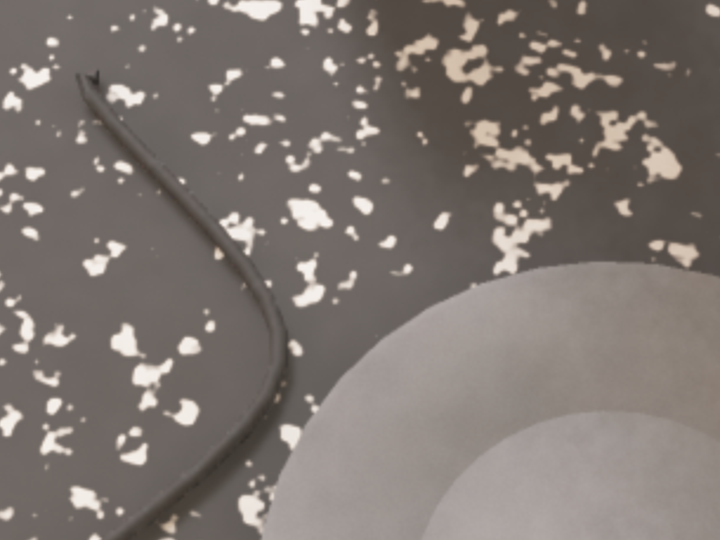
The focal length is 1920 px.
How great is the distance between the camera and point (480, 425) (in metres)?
0.57

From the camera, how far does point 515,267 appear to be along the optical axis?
0.60m

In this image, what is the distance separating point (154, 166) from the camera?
2.050 feet

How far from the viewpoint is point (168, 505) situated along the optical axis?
1.879 feet

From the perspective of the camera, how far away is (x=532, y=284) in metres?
0.58

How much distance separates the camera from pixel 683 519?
0.56 meters
